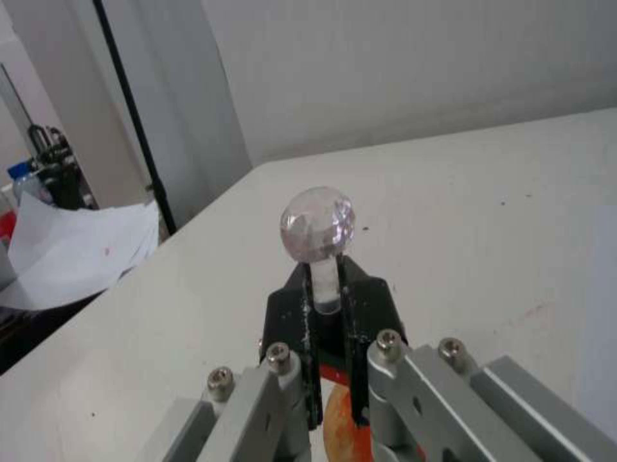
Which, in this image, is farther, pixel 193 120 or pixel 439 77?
pixel 193 120

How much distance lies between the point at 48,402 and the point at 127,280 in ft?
0.493

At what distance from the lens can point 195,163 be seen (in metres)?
0.794

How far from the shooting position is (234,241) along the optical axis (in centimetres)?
38.4

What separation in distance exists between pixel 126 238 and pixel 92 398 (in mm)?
420

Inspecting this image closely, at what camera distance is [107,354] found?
0.293 metres

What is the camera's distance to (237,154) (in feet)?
2.255

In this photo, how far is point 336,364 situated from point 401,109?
1.299ft

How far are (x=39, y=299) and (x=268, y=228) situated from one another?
0.390 m

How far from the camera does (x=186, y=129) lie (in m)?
0.765

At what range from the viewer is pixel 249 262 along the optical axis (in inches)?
13.10

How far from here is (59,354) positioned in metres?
0.322

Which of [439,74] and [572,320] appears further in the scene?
[439,74]

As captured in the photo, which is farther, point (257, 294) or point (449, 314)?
point (257, 294)

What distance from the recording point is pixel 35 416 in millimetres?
258

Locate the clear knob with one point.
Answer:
[317, 225]

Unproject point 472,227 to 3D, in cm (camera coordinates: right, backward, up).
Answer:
(13.3, -25.3, 0.5)

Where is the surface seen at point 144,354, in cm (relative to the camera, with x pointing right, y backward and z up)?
(-14.5, -27.3, -7.9)
